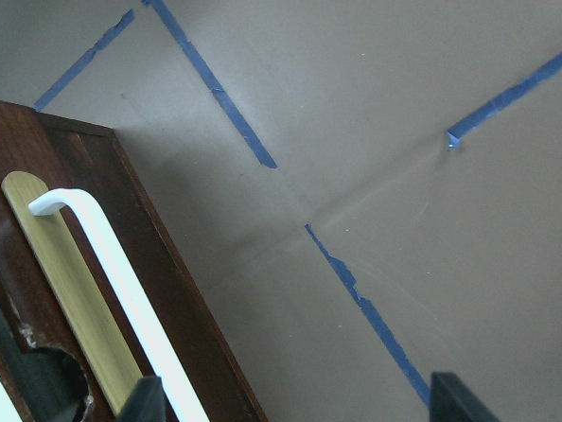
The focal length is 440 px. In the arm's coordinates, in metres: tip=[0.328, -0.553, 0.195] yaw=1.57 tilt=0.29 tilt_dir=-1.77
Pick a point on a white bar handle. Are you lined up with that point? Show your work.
White bar handle: pixel (190, 413)
Going straight down, the gripper lands at: (347, 291)
Error right in the picture: about -0.061 m
Error up in the picture: about -0.033 m
Picture right, in the arm's axes = (cos(yaw), sin(yaw)) = (cos(1.57), sin(1.57)) = (0.001, 1.000)
Picture up, in the arm's axes = (-sin(yaw), cos(yaw)) = (-1.000, 0.001)
Move = error right * picture right + error up * picture up = -0.061 * (0.001, 1.000) + (-0.033) * (-1.000, 0.001) = (0.033, -0.061) m
New position = tip + move = (0.328, -0.553) + (0.033, -0.061) = (0.361, -0.614) m
Length of the move = sqrt(0.033^2 + (-0.061)^2) = 0.069 m
Lined up (within 0.02 m)? 0.069 >= 0.02, so no
